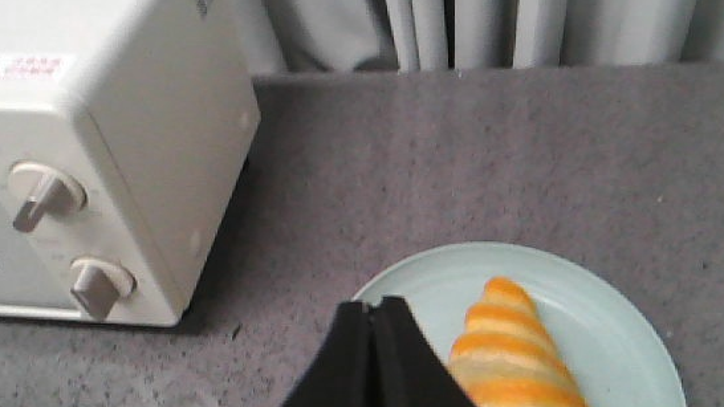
<question>From the wrist camera, does the striped golden-orange bread @ (517, 371) show up left or right of the gripper? Return JSON.</question>
<answer>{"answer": "right"}</answer>
<question>Check the distance from my fingertips to the pale green plate @ (629, 399). In centimetres, please. Return JSON.</question>
<answer>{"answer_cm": 30.9}</answer>
<question>Along the gripper's forward direction, how far do the fingertips have left to the striped golden-orange bread @ (517, 371), in centimetres? Return JSON.</question>
<answer>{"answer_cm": 18.3}</answer>
<question>My hand camera: how far up or down to the striped golden-orange bread @ (517, 371) from my aim, in centimetres? Return JSON. Count down as positive.</question>
<answer>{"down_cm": 14.7}</answer>
